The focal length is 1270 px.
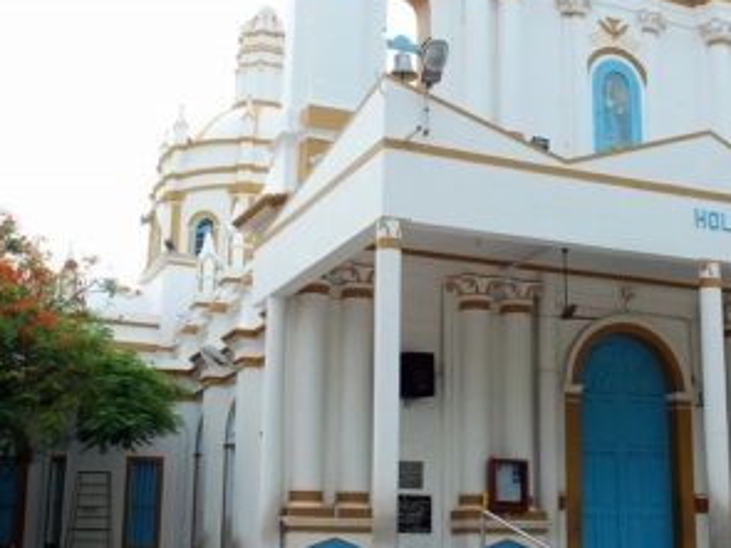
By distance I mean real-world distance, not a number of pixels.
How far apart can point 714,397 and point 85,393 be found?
12411 millimetres

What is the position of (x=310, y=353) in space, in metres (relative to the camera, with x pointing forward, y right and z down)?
(15.68, -0.65, 0.96)

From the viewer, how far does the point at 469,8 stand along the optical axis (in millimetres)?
17467

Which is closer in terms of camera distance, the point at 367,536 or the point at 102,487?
the point at 367,536

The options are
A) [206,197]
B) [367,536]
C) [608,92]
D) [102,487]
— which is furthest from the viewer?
[206,197]

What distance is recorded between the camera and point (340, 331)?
15983 mm

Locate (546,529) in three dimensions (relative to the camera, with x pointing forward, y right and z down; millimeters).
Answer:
(15909, 2265, 3196)

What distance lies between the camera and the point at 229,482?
22760 millimetres

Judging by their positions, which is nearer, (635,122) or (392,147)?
(392,147)

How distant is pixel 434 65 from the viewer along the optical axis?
13818 mm

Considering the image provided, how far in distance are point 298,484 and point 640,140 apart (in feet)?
23.0

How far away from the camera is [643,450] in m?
17.2

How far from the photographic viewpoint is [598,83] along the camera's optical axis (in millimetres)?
18043

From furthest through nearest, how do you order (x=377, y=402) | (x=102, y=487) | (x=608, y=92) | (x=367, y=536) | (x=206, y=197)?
(x=206, y=197) > (x=102, y=487) > (x=608, y=92) > (x=367, y=536) > (x=377, y=402)

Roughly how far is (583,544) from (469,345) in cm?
303

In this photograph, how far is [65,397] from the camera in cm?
2250

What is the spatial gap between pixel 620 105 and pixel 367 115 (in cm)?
577

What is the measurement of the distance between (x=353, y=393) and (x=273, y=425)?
1020 mm

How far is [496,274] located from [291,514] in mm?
3997

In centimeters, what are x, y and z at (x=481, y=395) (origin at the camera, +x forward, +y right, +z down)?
(1601, 147, 153)

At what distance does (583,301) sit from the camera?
56.0ft

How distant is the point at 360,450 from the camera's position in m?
15.4

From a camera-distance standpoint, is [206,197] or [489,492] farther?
[206,197]
